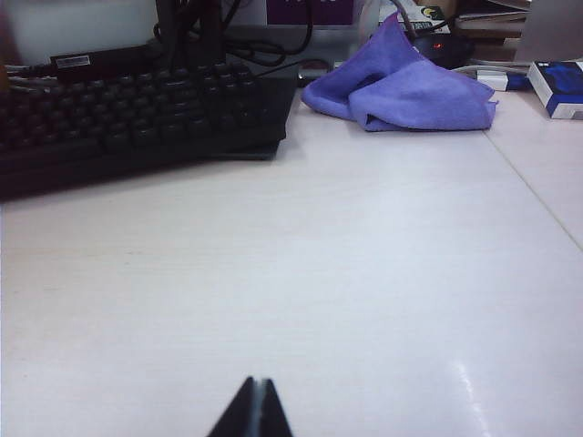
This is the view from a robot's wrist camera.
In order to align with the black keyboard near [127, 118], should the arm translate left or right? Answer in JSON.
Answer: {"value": "left"}
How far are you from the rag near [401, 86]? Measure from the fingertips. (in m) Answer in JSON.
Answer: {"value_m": 0.449}
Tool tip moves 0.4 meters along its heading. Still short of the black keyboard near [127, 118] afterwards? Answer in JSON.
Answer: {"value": false}
